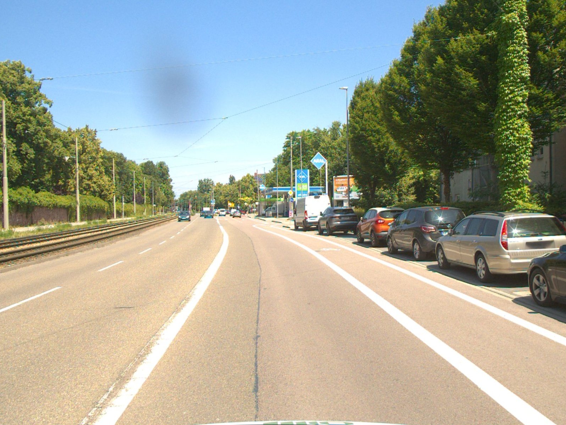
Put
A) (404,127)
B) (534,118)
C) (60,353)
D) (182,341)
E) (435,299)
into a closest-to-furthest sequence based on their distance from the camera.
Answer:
(60,353) < (182,341) < (435,299) < (534,118) < (404,127)

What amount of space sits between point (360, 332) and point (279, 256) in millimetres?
11650

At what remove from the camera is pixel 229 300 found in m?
9.67

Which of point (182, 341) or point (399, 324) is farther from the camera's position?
point (399, 324)

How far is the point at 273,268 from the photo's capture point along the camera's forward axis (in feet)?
48.9

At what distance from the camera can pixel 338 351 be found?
633 centimetres

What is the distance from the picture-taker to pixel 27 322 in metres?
7.96

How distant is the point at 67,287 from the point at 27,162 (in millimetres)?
55281

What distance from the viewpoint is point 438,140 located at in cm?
2794

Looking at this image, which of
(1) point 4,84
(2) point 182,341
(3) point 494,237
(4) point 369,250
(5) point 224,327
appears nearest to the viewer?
(2) point 182,341

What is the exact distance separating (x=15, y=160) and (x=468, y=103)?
42.6 metres

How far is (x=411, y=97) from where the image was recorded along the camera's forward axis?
2767cm

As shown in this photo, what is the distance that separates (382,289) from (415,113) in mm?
17431

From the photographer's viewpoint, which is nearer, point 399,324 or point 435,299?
point 399,324

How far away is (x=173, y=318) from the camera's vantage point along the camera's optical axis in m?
7.89

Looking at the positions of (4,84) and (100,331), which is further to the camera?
(4,84)

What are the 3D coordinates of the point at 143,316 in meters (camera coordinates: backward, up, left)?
(-8.22, -1.43, 2.00)

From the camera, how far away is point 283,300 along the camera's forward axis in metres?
9.69

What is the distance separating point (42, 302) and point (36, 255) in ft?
41.4

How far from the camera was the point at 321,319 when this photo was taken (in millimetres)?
8133

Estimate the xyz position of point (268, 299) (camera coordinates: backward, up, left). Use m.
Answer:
(-9.74, -1.41, 0.24)

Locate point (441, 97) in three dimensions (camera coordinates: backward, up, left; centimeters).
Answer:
(-2173, 414, -601)

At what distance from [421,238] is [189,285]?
29.3 ft
